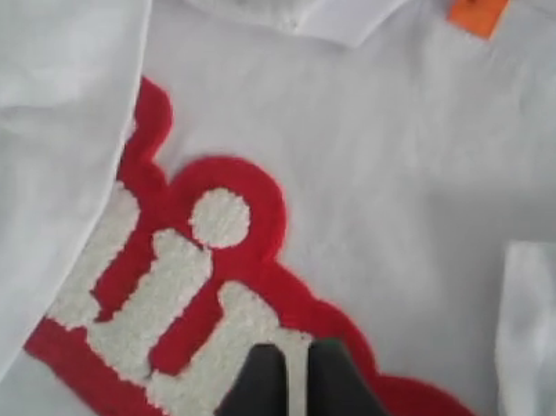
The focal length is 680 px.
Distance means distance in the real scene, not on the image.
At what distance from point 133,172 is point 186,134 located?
0.020 metres

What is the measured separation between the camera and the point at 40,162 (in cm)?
21.7

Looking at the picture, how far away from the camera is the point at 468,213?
0.648ft

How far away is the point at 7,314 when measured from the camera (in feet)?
0.685

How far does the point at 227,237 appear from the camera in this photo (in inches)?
8.04

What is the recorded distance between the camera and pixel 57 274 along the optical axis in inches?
8.20

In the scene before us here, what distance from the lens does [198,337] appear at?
200 mm

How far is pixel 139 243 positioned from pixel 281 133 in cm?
5.5

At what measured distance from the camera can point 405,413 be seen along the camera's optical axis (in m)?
0.187

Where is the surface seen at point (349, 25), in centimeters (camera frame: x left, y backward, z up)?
(-2.2, -21.2, 5.7)

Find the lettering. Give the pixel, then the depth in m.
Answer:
(183, 307), 0.202 m

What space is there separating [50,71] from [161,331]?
3.47 inches

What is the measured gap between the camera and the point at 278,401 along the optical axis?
94mm

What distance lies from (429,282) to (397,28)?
79 mm

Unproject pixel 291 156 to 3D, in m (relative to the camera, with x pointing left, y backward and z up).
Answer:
(-0.004, -0.208, 0.016)
